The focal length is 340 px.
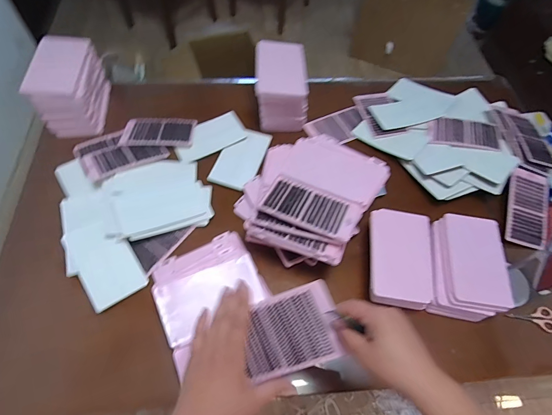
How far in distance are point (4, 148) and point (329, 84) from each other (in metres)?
1.595

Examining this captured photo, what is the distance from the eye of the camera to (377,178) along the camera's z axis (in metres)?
0.714

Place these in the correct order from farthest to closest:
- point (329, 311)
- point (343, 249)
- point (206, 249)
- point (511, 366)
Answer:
point (511, 366) → point (206, 249) → point (343, 249) → point (329, 311)

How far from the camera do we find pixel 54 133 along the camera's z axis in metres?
0.842

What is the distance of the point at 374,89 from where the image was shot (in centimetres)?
101.4

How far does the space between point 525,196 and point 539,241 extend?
10.4cm

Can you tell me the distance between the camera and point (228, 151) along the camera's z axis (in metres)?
0.841

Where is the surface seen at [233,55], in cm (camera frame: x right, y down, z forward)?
(-21.4, -75.6, 170.0)

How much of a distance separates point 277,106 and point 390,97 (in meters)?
0.366

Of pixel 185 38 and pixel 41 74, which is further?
pixel 185 38

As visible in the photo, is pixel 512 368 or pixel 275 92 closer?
pixel 275 92

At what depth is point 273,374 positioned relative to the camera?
0.471m

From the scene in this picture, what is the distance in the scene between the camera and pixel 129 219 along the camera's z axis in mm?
713

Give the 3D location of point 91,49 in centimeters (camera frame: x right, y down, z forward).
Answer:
(-45.5, -38.9, 84.2)

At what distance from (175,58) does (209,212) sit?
1963mm

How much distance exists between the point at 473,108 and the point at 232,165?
67.2 centimetres

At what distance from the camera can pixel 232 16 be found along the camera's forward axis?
8.487 ft

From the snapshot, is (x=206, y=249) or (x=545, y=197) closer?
(x=206, y=249)

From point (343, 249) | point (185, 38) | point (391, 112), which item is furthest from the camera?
point (185, 38)

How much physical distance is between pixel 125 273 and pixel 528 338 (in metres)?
1.523

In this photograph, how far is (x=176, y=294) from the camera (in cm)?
60.4

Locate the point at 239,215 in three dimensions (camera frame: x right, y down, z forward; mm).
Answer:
(-83, 17, 767)

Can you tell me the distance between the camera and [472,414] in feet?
1.134
